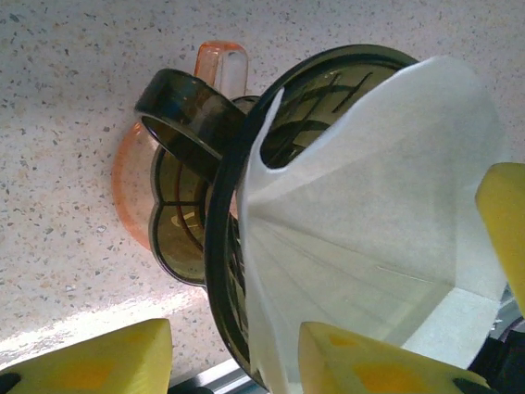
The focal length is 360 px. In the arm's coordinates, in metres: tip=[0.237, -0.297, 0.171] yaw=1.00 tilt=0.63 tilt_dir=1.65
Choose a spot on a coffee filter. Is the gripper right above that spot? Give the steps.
Coffee filter: at (368, 217)
Spot straight below the gripper: (234, 339)
Error right in the image ≈ 0.061 m
Error up in the image ≈ 0.026 m
Image right, in the arm's axes = (cos(yaw), sin(yaw)) = (cos(1.00), sin(1.00)) = (0.540, 0.841)
Image up, in the arm's axes = (-sin(yaw), cos(yaw)) = (-0.841, 0.540)
Move = error right × image right + error up × image up = 0.061 × (0.540, 0.841) + 0.026 × (-0.841, 0.540) = (0.011, 0.065) m
Goal = tip + move = (0.237, -0.297) + (0.011, 0.065) = (0.248, -0.232) m
Distance to move = √(0.011² + 0.065²) = 0.066 m
Lined up (within 0.02 m)? 0.066 ≥ 0.02, so no
